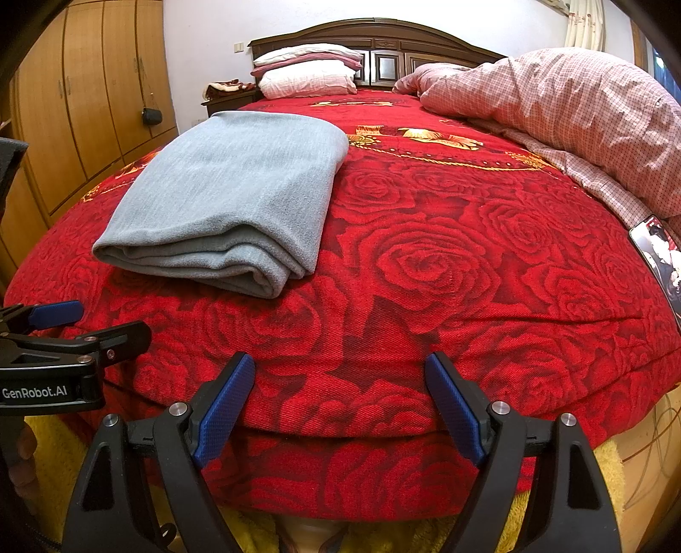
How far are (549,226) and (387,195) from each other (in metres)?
0.147

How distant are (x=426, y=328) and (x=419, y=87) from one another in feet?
4.298

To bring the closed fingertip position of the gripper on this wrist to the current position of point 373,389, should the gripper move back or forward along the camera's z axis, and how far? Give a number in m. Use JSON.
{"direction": "back", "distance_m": 0.029}

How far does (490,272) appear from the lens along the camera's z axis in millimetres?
133

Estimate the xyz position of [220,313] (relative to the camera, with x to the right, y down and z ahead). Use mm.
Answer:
(-62, 15, 124)

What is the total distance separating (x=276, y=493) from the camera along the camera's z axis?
76 mm

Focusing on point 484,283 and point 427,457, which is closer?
point 427,457

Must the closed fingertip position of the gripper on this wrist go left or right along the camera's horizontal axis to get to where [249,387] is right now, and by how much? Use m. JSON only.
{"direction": "left", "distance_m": 0.039}

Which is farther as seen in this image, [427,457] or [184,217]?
[184,217]

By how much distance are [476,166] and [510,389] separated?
0.839 feet

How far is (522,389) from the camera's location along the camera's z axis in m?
0.092

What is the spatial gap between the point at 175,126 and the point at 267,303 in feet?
9.352

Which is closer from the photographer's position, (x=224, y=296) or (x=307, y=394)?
(x=307, y=394)

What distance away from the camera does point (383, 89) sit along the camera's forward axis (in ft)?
4.924

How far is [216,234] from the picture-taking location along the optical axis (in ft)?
0.370

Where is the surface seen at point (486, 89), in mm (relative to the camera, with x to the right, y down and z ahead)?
(322, -433, 388)

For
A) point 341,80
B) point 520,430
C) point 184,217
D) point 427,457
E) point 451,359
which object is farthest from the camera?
point 341,80

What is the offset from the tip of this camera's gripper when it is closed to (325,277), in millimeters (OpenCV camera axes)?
(-9, -40, 2)

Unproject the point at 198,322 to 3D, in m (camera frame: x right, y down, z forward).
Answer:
(-0.075, 0.019, 0.121)

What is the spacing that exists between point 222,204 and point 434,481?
6.32 inches

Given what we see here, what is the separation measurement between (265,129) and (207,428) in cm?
22.6

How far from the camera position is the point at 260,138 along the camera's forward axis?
0.183 meters

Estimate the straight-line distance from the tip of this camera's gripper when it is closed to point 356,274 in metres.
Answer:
0.043

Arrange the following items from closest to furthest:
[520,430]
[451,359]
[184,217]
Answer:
1. [520,430]
2. [451,359]
3. [184,217]

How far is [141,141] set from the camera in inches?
57.49

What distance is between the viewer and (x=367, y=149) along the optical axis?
10.91 inches

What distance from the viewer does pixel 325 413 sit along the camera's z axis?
3.74 inches
